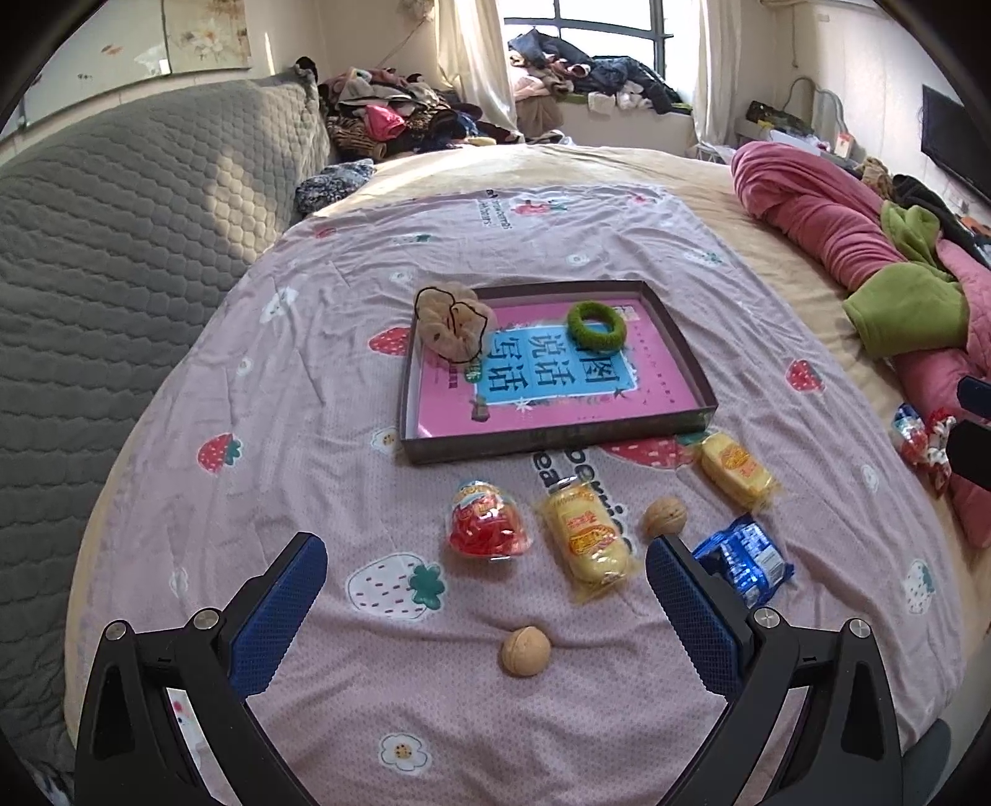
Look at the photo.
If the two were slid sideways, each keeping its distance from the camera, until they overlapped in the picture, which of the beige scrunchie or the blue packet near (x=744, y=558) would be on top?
The blue packet.
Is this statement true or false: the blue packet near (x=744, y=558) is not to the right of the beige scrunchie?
False.
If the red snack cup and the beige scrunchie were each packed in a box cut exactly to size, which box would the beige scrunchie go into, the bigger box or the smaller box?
The bigger box.
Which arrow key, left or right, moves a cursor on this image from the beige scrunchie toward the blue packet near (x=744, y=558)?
Right.
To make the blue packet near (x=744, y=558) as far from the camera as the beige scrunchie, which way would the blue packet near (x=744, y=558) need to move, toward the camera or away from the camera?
Away from the camera.
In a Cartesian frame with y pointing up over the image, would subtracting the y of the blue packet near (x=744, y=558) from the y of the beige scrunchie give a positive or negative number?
Positive.
